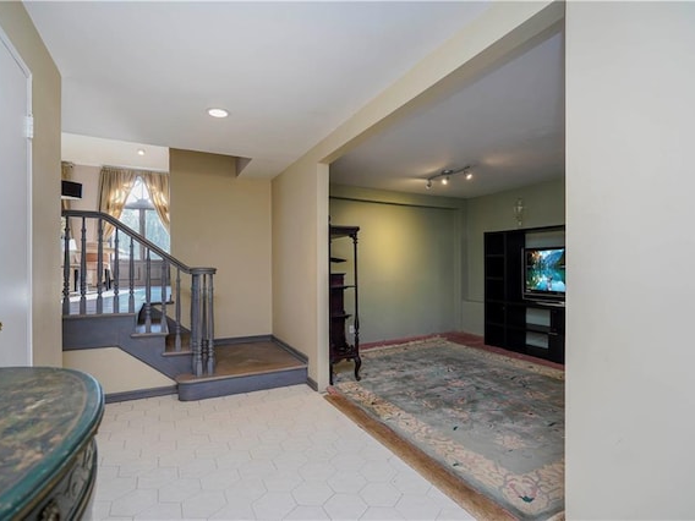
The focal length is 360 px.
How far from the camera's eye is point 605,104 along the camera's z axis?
1.24 m

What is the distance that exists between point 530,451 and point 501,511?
71cm

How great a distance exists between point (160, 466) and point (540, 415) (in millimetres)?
2836

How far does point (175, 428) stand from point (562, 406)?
126 inches

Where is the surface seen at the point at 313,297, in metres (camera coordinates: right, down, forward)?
(-0.34, 0.37, 3.59)

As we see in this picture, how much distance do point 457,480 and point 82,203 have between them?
8082 millimetres

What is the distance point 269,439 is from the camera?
2.56 meters

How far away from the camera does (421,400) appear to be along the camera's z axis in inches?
129

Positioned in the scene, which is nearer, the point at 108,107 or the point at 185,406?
the point at 108,107

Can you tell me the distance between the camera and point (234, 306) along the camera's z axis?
15.6 ft

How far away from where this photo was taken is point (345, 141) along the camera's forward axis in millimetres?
2883

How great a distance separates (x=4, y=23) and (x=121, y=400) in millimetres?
2961

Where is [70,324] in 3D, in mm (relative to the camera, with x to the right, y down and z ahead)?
(-2378, 552, 3067)

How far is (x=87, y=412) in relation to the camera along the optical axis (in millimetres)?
677

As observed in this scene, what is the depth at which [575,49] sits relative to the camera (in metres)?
1.32

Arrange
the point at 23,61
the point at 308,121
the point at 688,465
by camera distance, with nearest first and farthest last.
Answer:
the point at 688,465 < the point at 23,61 < the point at 308,121

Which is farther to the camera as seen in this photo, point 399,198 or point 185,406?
point 399,198

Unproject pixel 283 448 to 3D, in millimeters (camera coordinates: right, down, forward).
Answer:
(-437, 1280, 2440)

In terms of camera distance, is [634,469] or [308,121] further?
[308,121]

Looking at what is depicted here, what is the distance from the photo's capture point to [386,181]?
494 cm

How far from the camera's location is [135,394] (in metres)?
3.32

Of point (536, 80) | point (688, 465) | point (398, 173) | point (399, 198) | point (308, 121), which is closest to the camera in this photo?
point (688, 465)

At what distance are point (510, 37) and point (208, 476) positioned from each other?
2782mm
